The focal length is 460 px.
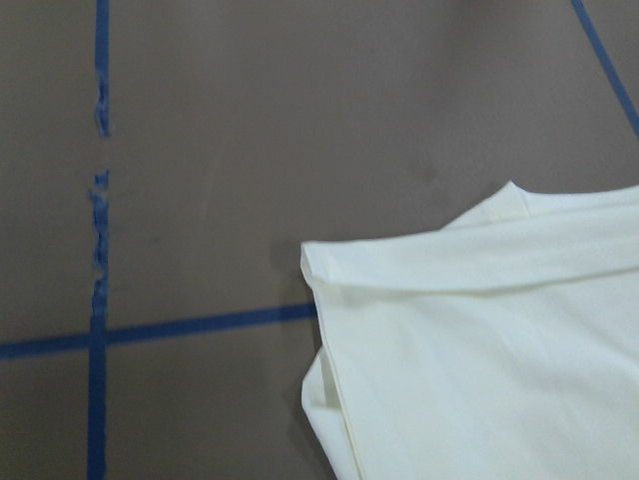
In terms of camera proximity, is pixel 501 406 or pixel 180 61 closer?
pixel 501 406

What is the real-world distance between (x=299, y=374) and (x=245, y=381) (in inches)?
1.14

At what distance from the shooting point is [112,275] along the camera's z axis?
255mm

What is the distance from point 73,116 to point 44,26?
7.4 cm

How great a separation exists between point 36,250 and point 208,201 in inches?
3.78

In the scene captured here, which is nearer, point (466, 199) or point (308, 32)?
point (466, 199)

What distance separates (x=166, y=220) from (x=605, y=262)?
0.278m

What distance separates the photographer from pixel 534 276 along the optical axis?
11.40 inches

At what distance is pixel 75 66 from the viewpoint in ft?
0.979

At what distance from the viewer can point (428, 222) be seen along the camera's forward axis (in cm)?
29.6

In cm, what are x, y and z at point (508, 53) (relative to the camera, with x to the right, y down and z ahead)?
(14.6, -14.7, 36.0)

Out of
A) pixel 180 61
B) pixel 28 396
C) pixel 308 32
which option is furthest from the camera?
pixel 308 32

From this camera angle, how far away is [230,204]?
28.0 cm

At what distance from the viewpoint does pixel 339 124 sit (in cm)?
31.3

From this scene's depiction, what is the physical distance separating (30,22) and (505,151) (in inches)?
13.08

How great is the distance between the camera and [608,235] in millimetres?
309

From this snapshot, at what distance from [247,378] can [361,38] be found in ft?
0.825

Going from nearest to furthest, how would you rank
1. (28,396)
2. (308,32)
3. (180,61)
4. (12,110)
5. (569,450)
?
(28,396) < (569,450) < (12,110) < (180,61) < (308,32)

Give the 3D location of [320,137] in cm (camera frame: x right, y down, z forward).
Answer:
(0.1, -7.0, 30.7)

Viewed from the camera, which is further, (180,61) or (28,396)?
(180,61)

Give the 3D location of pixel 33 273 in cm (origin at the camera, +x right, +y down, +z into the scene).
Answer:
(-15.4, 1.7, 25.0)

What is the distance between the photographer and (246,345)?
0.830ft

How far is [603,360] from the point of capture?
0.278 metres
